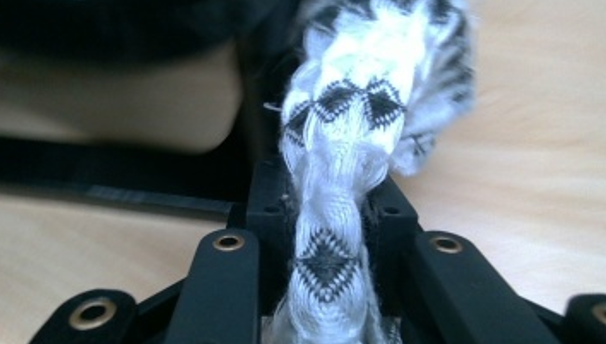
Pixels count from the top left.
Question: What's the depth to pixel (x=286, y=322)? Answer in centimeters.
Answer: ~7.4 centimeters

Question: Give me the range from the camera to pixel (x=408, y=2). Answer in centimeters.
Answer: ~9.1 centimeters

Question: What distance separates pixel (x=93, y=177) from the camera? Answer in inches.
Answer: ~6.4 inches

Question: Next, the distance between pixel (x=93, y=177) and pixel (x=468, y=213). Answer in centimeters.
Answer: ~16.1 centimeters

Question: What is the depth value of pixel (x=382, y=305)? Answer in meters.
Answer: ~0.082 meters

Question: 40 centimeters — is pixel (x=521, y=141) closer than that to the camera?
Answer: yes

